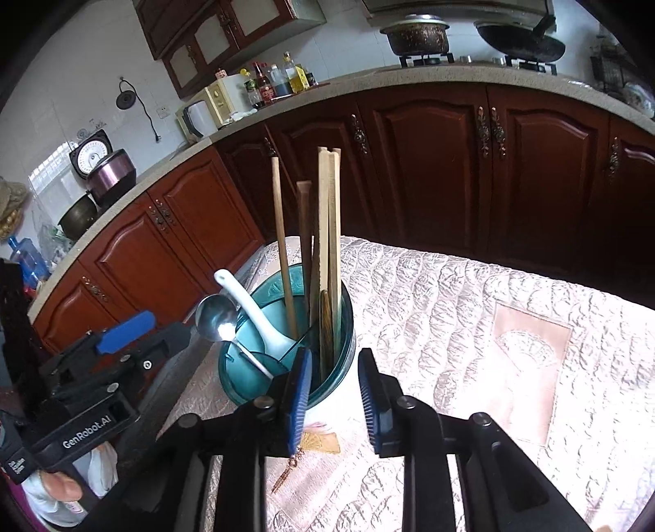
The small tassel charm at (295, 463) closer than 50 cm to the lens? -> yes
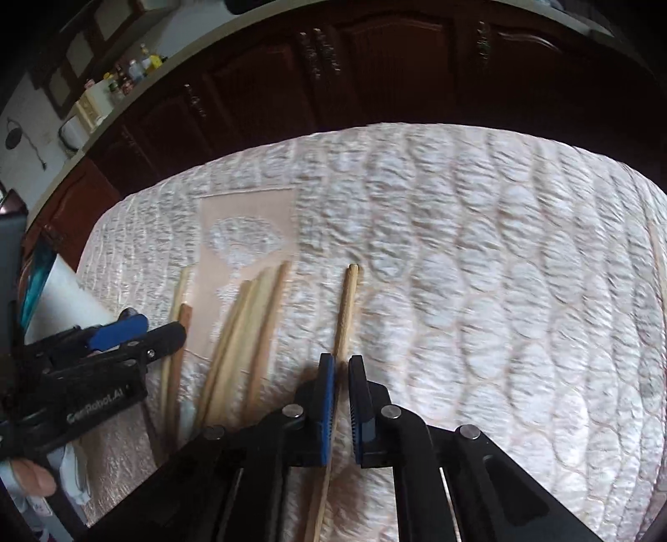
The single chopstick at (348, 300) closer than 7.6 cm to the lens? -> no
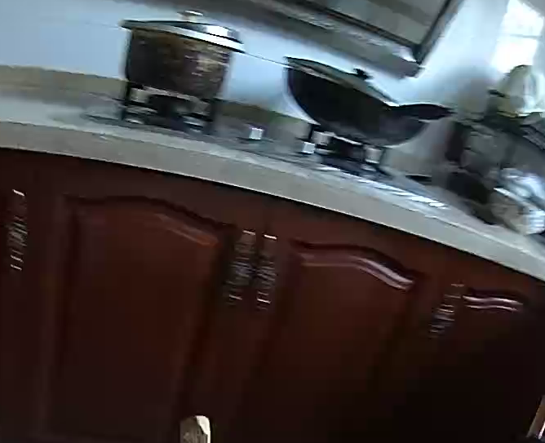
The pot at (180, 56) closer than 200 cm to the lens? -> yes
